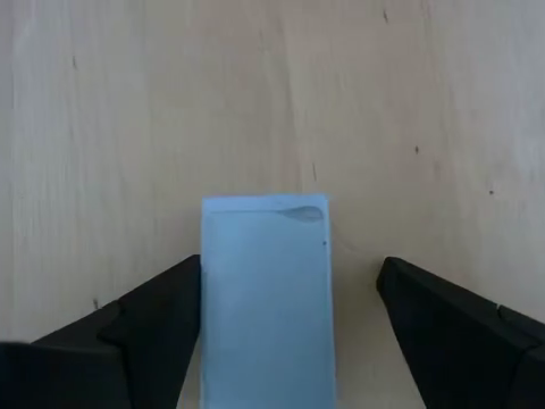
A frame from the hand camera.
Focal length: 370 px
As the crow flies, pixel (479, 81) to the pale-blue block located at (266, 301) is 0.086 m.
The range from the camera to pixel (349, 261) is 0.100 m.
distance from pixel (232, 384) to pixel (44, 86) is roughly 0.100 m
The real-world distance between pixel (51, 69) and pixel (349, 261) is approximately 0.104 m.
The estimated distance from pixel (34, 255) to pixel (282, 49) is 0.092 m.
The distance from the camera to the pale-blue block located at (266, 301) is 0.091 m.
